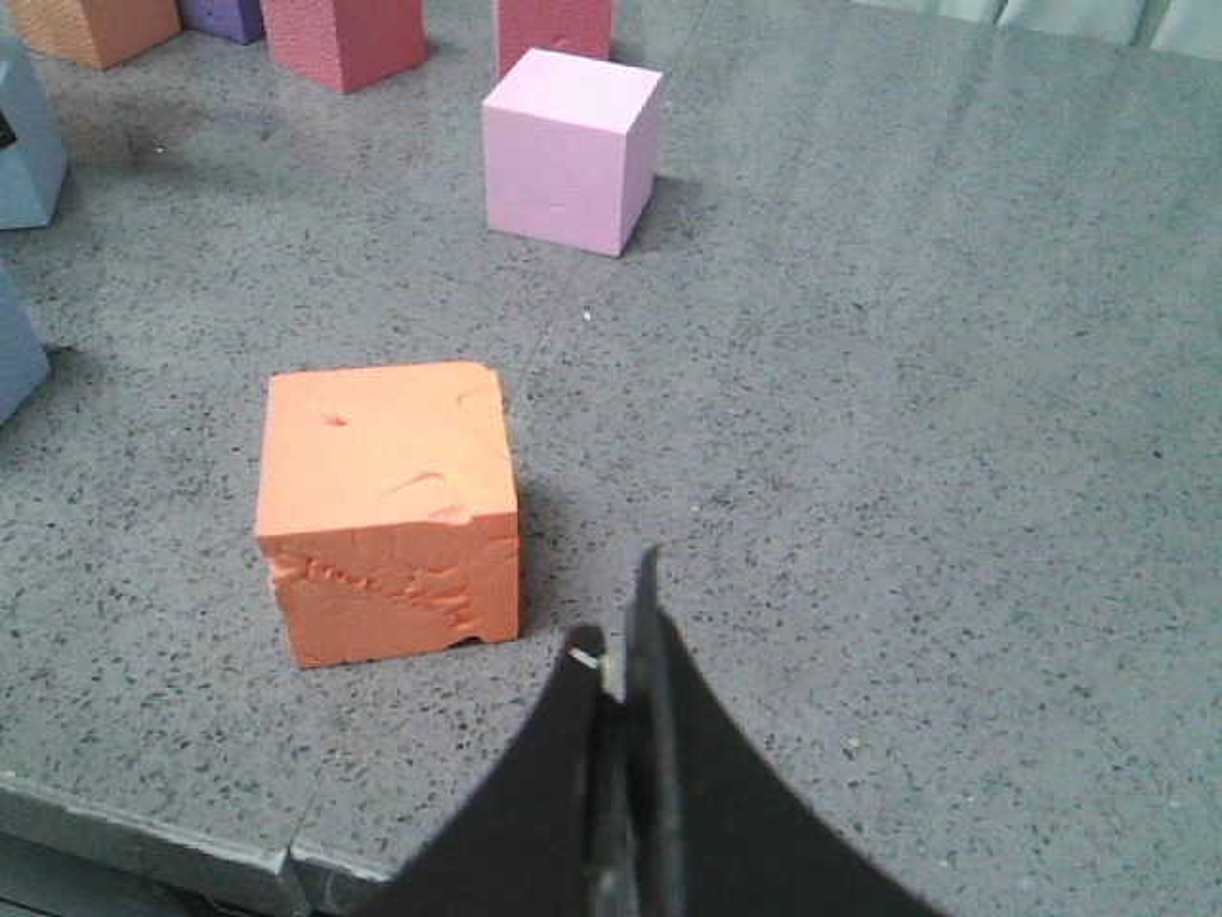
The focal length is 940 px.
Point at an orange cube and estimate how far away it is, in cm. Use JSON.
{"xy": [392, 509], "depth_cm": 23.4}
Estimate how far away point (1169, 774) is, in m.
0.26
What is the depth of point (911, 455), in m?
0.34
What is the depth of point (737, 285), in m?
0.41
